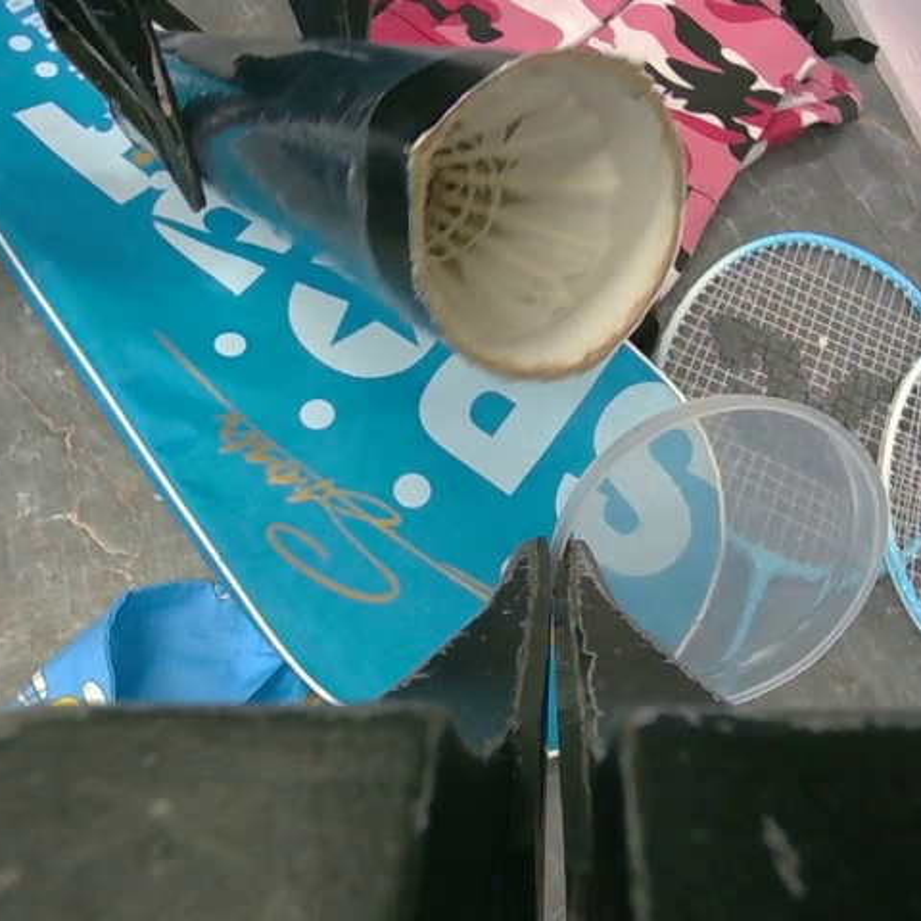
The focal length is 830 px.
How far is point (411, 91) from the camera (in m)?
0.165
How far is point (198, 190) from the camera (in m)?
0.313
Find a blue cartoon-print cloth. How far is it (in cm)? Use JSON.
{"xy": [175, 647], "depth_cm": 39.0}
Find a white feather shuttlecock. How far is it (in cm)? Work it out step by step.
Position in the image: (547, 164)
Opposite edges: (548, 52), (548, 377)
Size in pixels = 377 − 52 = 325 px
Actual size ≈ 6.7 cm
Depth = focal length × actual size / size in pixels = 830 × 6.7 / 325 = 17.1 cm
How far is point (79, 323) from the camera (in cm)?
42.9
